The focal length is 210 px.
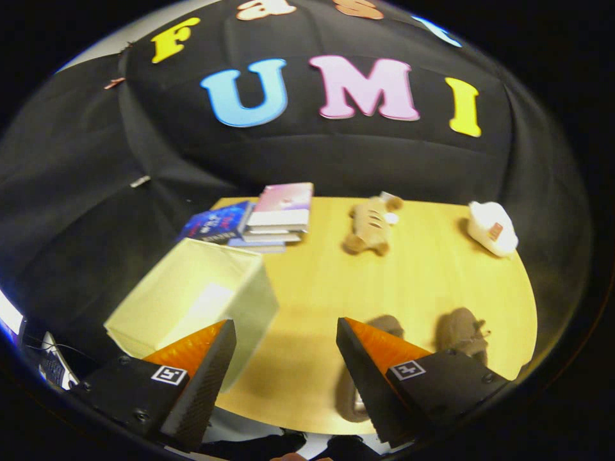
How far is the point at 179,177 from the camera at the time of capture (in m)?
0.867

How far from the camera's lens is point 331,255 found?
53.0 centimetres

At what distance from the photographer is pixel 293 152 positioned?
0.754 metres

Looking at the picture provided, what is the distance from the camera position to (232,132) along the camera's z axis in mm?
715

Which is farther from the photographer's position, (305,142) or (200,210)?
(200,210)

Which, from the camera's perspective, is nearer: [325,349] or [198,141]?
[325,349]

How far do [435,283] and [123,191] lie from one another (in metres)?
1.221

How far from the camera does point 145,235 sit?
78.1cm

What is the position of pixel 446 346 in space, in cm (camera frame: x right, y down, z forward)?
(26.1, 23.2, 25.9)

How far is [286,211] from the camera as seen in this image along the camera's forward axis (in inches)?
21.55

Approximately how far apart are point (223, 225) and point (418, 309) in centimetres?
56.6

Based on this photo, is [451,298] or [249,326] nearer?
[249,326]

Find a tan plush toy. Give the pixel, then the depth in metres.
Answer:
[371,227], 0.512 metres

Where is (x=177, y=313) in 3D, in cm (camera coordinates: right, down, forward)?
(-29.0, 21.5, 37.5)

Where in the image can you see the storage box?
(195, 298)

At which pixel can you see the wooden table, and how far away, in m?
(319, 288), 0.441 m

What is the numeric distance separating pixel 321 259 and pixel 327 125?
53.7 centimetres

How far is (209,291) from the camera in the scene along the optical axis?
0.459 metres

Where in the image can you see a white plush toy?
[491, 228]

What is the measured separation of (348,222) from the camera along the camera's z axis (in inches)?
25.62

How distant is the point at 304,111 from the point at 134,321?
0.845 meters
